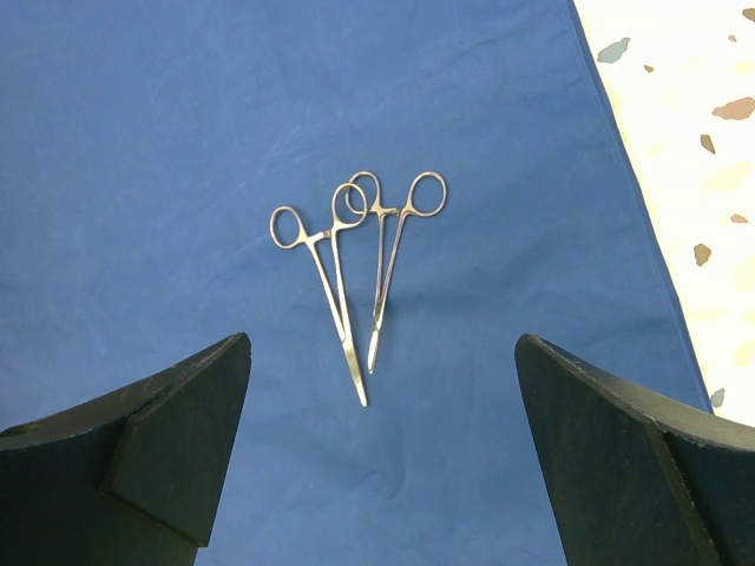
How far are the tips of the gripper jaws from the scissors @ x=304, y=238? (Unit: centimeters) approx. 17.1 centimetres
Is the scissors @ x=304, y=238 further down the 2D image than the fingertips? no
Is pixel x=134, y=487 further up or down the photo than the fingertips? down
